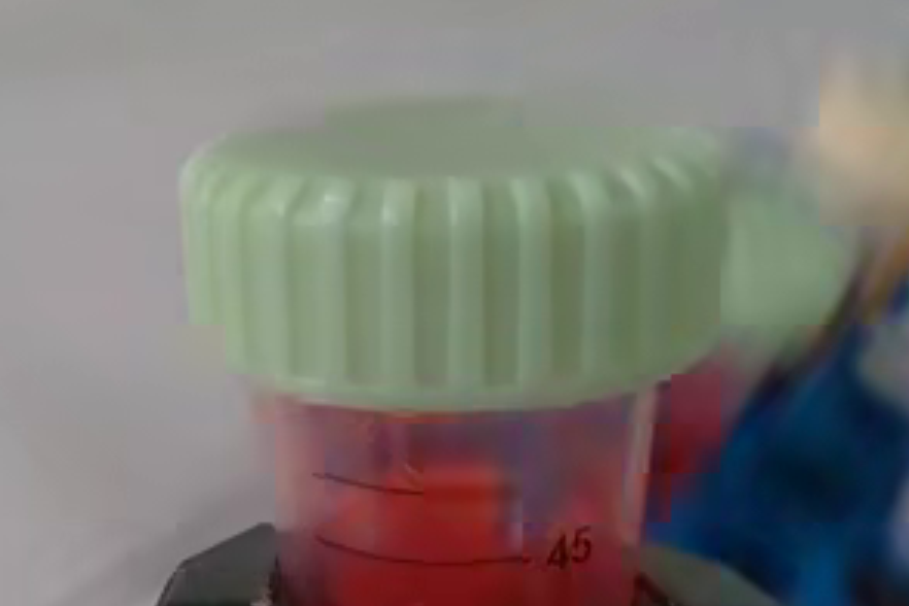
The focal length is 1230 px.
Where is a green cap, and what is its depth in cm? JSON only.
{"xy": [397, 255], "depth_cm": 7.0}
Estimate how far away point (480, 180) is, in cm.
6.9
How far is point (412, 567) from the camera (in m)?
0.079
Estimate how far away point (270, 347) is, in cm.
7.5
